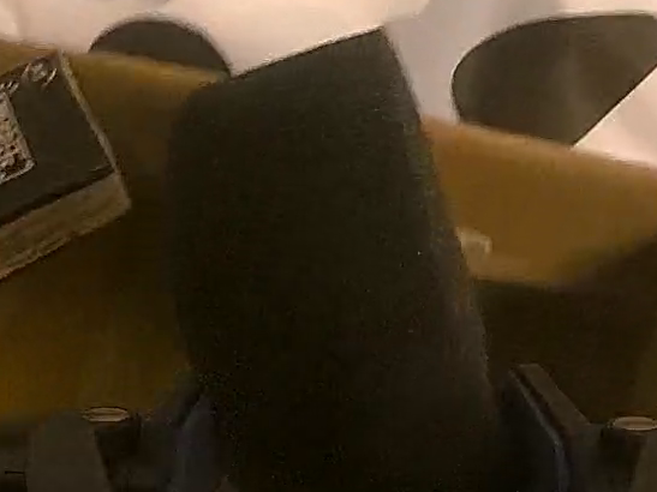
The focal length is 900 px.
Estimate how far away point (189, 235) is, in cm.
11.7
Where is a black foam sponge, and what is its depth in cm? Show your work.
Position in the image: (334, 333)
Endpoints: (205, 393), (476, 307)
Apparent size = √((476 − 205)² + (393 − 307)²) = 284 px
Real size ≈ 3.7 cm
Distance from the camera = focal length × real size ÷ apparent size = 900 × 3.7 ÷ 284 = 11.7 cm
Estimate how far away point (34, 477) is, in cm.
8.1
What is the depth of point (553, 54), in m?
0.262
